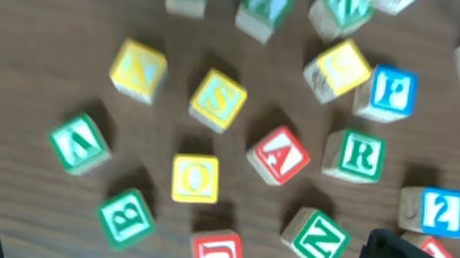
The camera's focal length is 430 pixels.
- Would shifting the cube at <278, 156> to the right, in the camera's view, reduce its clearance from the yellow block at <194, 168>?
= no
- To tow the yellow block at <194, 168> farther from the cube at <278, 156>, which way should the robot drag it, right or left?
= left
